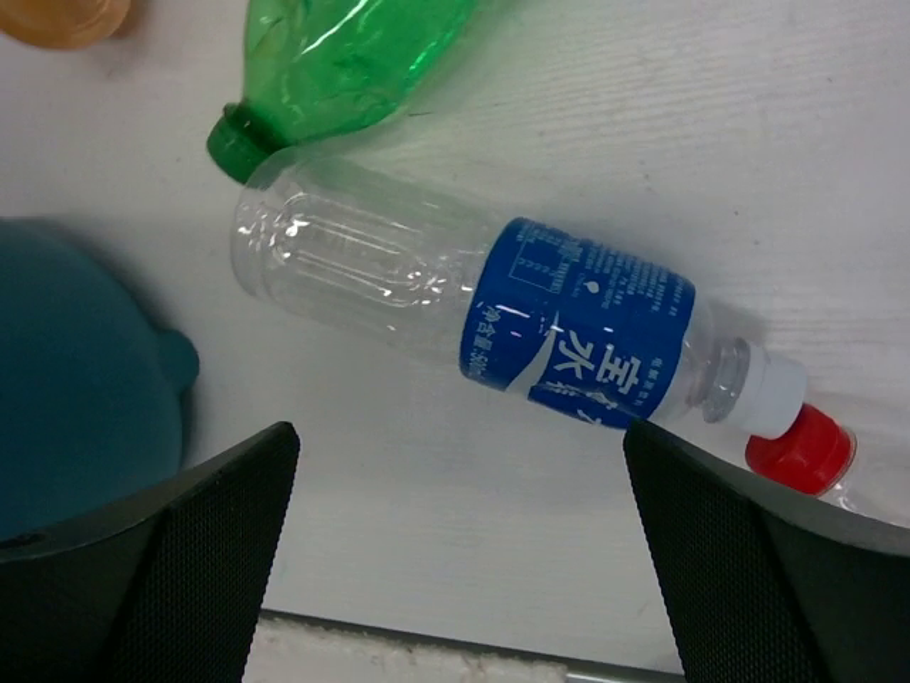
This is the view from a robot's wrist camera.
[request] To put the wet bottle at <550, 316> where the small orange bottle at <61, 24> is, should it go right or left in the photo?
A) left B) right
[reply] A
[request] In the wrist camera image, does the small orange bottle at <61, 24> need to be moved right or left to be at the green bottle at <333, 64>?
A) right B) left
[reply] A
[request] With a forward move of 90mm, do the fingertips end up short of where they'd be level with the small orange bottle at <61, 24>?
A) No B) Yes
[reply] B
